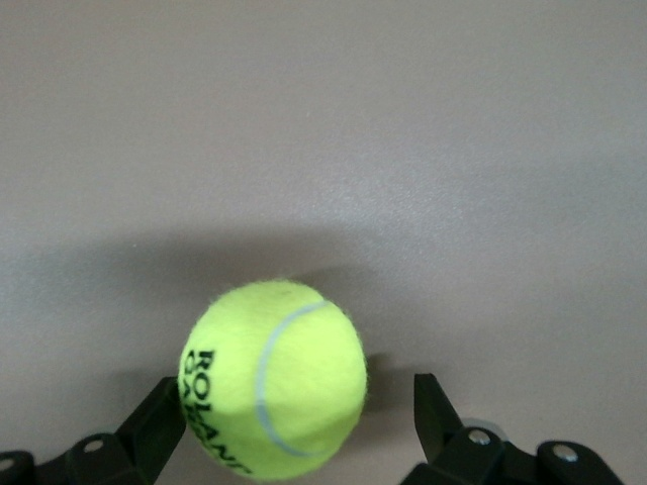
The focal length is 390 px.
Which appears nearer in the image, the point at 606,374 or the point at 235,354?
the point at 235,354

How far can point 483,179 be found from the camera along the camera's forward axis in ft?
0.587

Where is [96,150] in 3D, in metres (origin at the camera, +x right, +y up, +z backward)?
(-0.101, 0.041, -0.171)

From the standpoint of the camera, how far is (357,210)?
0.176 meters

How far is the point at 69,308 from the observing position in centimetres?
16.9

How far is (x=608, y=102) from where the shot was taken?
18.3 cm

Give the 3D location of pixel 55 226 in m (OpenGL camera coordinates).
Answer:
(-0.118, 0.008, -0.169)

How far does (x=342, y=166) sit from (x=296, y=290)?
6.7 cm

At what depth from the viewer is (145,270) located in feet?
0.559

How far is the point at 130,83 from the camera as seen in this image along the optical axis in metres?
0.172

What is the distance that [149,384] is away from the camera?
0.170 meters

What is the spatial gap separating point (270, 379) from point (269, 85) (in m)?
0.127

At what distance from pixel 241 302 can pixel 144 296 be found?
0.067m

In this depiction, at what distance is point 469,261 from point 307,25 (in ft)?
0.426

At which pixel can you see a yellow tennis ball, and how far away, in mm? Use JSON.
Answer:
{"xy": [273, 380], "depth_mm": 115}

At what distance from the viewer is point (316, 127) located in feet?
0.577

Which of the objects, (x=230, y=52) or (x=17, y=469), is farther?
(x=230, y=52)

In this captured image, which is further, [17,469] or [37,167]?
[37,167]
